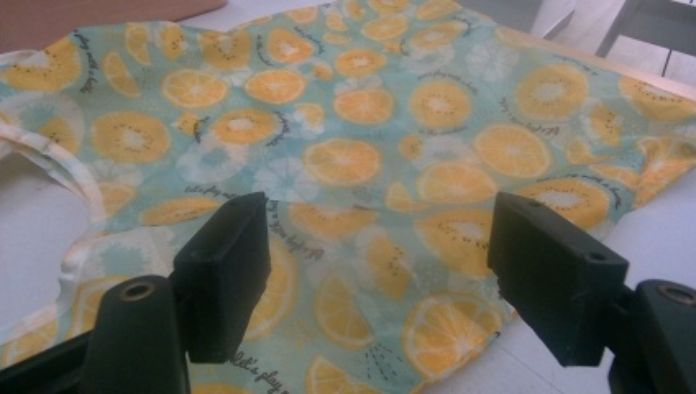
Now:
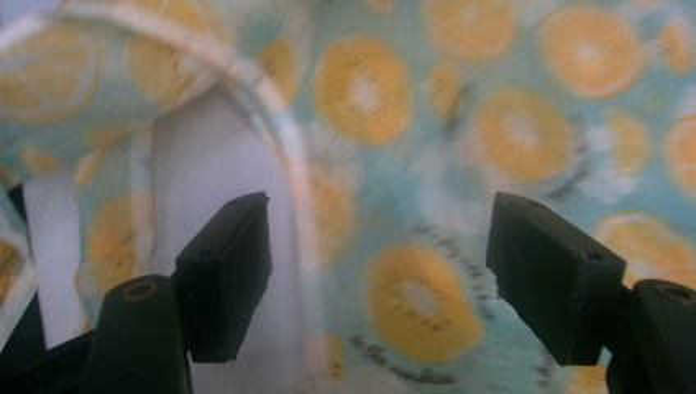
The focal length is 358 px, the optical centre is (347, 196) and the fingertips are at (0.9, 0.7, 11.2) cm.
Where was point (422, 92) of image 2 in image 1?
[174, 127]
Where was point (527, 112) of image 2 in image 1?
[244, 116]
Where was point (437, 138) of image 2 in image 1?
[191, 145]
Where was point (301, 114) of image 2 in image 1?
[85, 158]
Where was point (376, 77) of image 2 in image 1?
[140, 130]
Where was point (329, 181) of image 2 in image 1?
[115, 186]
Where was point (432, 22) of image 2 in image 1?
[172, 97]
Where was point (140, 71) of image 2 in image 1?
out of view
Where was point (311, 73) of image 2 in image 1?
[88, 135]
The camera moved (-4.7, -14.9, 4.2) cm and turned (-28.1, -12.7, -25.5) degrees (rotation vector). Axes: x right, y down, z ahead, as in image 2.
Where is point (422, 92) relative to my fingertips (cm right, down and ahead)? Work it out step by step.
Match in image 1: (174, 127)
Lens distortion: small
With the camera's turn undone = (174, 127) rotated by (28.1, 12.7, 25.5) degrees = (326, -147)
Shift in y = -147 - 92 = -239 px
Pixels from centre = -147 - 196 = -343 px
Depth = (focal length * move down - pixels from centre * move ahead) / shift = (358 * (-14.9) - (-343) * 4.2) / (-239) = (-5334.2 - (-1440.6)) / (-239) = -3893.6 / (-239) = 16.3 cm
Right of the camera = (x - centre x) * depth / focal length = (422 - 347) * 16.3 / 358 = 3.4 cm
Down from the camera = (y - centre y) * depth / focal length = (92 - 196) * 16.3 / 358 = -4.7 cm
Offset = (right, down, depth) - fingertips = (3.4, -4.7, 16.3) - (0.9, 0.7, 11.2) = (2.5, -5.4, 5.1) cm
Would closing now pinch that exact spot? no
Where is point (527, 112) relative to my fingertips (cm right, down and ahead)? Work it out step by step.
Match in image 1: (244, 116)
Lens distortion: small
With the camera's turn undone = (244, 116) rotated by (28.1, 12.7, 25.5) degrees = (409, -132)
Shift in y = -132 - 112 = -244 px
Pixels from centre = -132 - 196 = -328 px
Depth = (focal length * move down - pixels from centre * move ahead) / shift = (358 * (-14.9) - (-328) * 4.2) / (-244) = (-5334.2 - (-1377.6)) / (-244) = -3956.6 / (-244) = 16.2 cm
Right of the camera = (x - centre x) * depth / focal length = (527 - 347) * 16.2 / 358 = 8.1 cm
Down from the camera = (y - centre y) * depth / focal length = (112 - 196) * 16.2 / 358 = -3.8 cm
Offset = (right, down, depth) - fingertips = (8.1, -3.8, 16.2) - (0.9, 0.7, 11.2) = (7.2, -4.5, 5.0) cm
Would closing now pinch that exact spot? no
